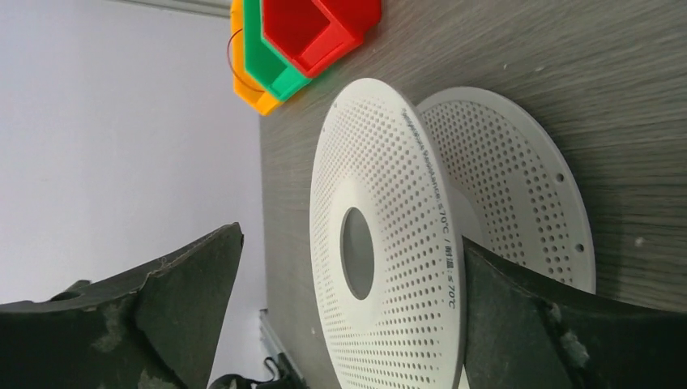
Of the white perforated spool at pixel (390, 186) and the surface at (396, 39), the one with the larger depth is the surface at (396, 39).
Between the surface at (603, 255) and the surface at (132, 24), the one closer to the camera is the surface at (603, 255).
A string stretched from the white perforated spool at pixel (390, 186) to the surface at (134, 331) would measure 0.106 metres.
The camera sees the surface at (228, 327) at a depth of 0.855 metres.
